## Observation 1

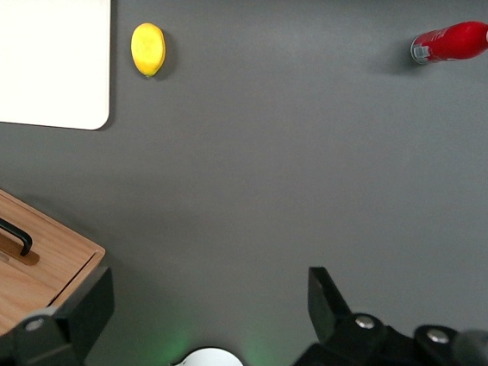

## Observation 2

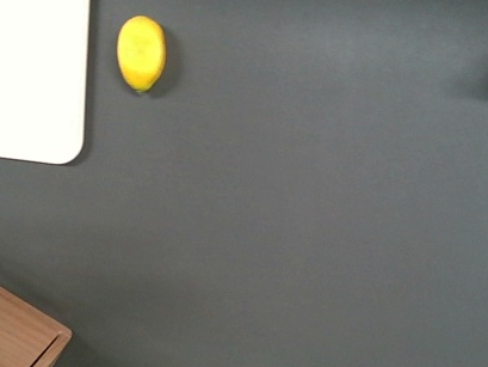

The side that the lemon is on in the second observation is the left.
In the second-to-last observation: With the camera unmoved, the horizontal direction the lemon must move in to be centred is right.
